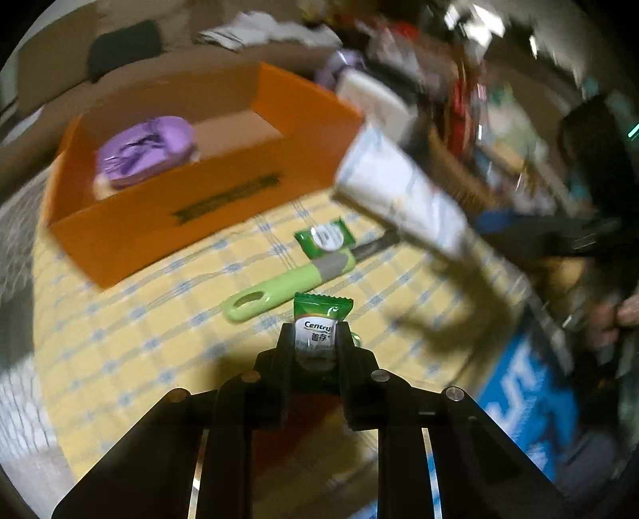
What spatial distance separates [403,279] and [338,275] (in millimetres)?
71

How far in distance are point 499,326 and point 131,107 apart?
575 millimetres

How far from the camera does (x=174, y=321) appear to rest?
174 millimetres

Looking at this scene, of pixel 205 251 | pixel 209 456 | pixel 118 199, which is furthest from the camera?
pixel 205 251

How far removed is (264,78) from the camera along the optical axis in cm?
32.1

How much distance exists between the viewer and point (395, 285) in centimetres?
23.8

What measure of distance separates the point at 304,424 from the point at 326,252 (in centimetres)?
15.6

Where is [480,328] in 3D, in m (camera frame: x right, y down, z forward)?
(0.191, 0.073, 0.230)

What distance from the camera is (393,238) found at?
0.271 m

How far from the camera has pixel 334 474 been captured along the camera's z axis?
5.39 inches

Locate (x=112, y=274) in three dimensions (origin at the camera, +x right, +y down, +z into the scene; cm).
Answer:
(-17.7, 0.7, 16.3)

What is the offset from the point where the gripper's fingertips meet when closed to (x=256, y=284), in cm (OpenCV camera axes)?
(-4.9, -1.9, 7.3)

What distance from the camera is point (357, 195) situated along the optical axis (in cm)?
26.9

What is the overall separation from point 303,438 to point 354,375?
11.1 cm

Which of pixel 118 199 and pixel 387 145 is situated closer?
pixel 118 199

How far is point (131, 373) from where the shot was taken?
142 mm

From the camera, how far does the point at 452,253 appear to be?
25.7 cm

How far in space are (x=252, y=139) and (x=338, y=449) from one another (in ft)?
1.257

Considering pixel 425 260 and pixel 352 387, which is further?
pixel 425 260

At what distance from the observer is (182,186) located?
0.148m

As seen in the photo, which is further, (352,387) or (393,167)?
(393,167)

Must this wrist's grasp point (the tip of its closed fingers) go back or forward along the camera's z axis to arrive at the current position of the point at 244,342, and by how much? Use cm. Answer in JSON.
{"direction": "forward", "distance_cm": 5.0}

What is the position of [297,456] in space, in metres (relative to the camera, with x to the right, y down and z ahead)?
(-0.013, 0.141, 0.141)

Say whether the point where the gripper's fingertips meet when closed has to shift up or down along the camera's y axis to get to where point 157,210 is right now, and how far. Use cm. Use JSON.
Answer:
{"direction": "up", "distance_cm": 7.5}

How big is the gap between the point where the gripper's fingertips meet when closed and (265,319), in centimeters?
7.6

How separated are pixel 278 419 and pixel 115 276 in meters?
0.200

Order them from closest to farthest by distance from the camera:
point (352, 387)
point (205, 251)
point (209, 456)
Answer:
point (209, 456) < point (352, 387) < point (205, 251)
